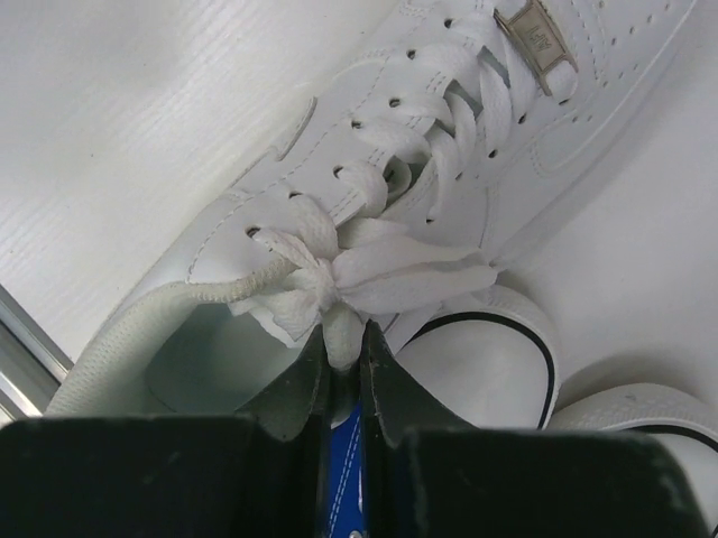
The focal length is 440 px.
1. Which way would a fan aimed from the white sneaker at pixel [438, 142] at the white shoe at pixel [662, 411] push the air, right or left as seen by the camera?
Right
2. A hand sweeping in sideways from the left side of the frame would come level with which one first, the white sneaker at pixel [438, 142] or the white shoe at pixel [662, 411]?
The white sneaker
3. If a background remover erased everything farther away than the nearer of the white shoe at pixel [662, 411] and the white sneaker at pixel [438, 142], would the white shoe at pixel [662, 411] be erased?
Yes
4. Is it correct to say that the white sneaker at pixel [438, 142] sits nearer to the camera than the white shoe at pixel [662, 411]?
Yes
